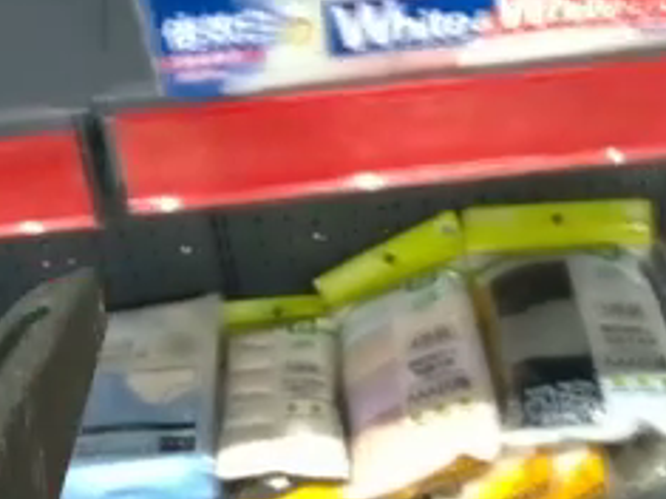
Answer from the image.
Question: In this picture, how far from the camera is the spot at 381,41? Round it.
Answer: 0.37 metres.

Question: In this picture, how far from the camera is the spot at 398,381? Round it.
Answer: 0.70 metres.

Question: In this picture, how far from the camera is the spot at 208,452? Round it.
Answer: 0.69 metres.

Question: In this picture, how far from the camera is the spot at 650,313? Round it.
Answer: 0.68 metres.

